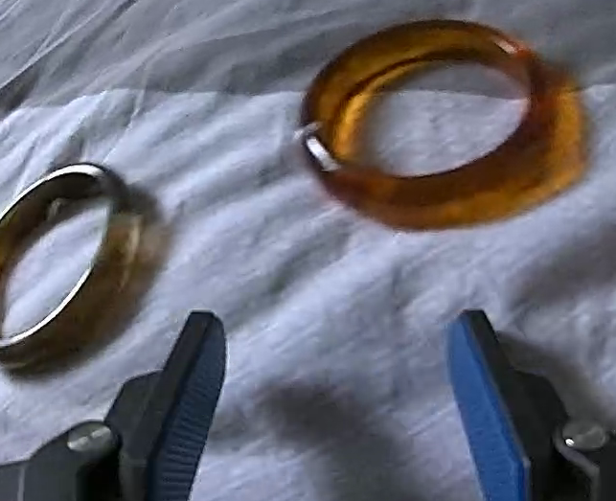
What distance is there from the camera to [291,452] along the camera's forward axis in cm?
12.6

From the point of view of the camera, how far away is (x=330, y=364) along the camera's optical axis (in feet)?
0.440

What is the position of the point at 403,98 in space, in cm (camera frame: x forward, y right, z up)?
(17.3, 2.9, 4.6)

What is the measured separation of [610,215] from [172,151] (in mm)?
137

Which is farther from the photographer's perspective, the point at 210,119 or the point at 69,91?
the point at 69,91

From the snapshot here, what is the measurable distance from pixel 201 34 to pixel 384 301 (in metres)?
0.150

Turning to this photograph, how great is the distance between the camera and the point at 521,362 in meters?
0.120

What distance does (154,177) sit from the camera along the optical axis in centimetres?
18.9

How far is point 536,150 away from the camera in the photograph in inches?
5.71

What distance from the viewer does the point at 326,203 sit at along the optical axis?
0.525 feet

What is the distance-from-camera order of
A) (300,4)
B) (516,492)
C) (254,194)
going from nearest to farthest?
(516,492) → (254,194) → (300,4)

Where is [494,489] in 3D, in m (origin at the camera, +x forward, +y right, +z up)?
(0.080, 0.027, -0.036)

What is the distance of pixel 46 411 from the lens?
0.152 metres

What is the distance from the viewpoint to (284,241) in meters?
0.158

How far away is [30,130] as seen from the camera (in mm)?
235

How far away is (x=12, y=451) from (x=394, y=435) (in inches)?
4.25

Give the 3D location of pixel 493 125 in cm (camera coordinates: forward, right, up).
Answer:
(15.7, 5.2, 3.5)

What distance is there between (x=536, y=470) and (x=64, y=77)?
0.256 meters

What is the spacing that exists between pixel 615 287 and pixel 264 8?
0.572 ft

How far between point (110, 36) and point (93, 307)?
0.157 metres

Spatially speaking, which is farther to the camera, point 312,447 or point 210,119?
point 210,119

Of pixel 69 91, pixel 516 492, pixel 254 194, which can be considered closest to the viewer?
pixel 516 492
